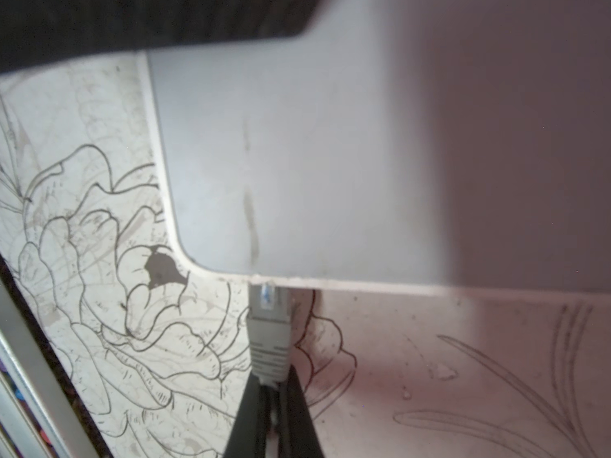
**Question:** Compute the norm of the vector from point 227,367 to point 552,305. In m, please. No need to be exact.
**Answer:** 0.10 metres

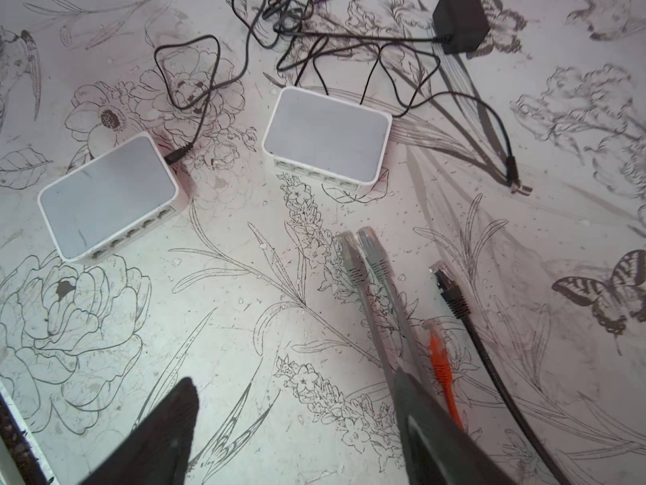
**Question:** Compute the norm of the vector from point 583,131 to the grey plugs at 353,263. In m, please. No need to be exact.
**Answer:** 0.26 metres

